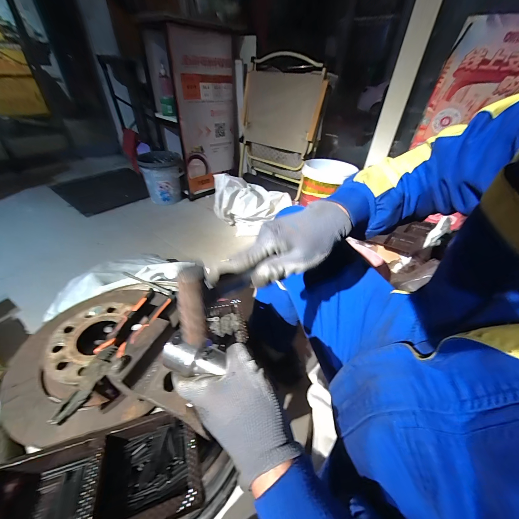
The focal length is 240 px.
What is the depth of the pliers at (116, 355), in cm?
37.2
